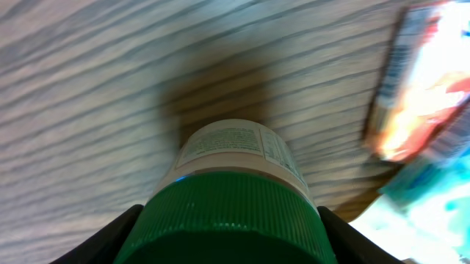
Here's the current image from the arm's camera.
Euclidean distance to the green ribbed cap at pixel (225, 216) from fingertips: 4 cm
